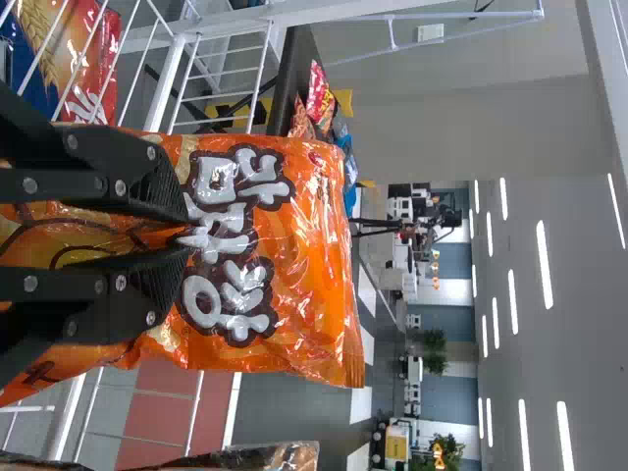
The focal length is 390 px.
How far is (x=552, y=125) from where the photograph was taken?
1.770 metres

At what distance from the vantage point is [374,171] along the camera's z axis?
2249mm

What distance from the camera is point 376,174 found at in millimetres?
2278

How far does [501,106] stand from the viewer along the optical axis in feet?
5.603

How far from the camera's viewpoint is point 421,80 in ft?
5.539

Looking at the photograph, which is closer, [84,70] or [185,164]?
[185,164]

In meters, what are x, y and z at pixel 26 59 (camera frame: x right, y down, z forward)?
(-0.195, -0.116, 0.255)

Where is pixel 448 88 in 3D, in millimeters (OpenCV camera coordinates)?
(561, -623, 1655)

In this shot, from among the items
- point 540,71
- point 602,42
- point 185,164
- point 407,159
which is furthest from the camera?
point 407,159

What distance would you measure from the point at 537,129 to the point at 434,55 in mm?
616

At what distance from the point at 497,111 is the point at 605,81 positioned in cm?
168.6

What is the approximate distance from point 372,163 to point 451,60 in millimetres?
691

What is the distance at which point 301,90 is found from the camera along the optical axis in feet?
3.911

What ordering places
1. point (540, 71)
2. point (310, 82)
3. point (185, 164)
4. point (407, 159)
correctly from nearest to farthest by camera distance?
1. point (185, 164)
2. point (310, 82)
3. point (540, 71)
4. point (407, 159)

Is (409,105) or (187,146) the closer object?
(187,146)

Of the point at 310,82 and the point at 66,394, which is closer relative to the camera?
the point at 66,394

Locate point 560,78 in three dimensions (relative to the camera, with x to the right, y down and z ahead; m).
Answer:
(0.978, -0.629, 1.546)

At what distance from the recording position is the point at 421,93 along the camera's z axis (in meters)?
1.689

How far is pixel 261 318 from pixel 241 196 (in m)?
0.054

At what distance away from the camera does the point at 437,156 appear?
206.1 centimetres

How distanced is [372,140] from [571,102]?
0.890 metres

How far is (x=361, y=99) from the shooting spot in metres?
1.763

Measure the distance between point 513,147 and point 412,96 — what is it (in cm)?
63.0
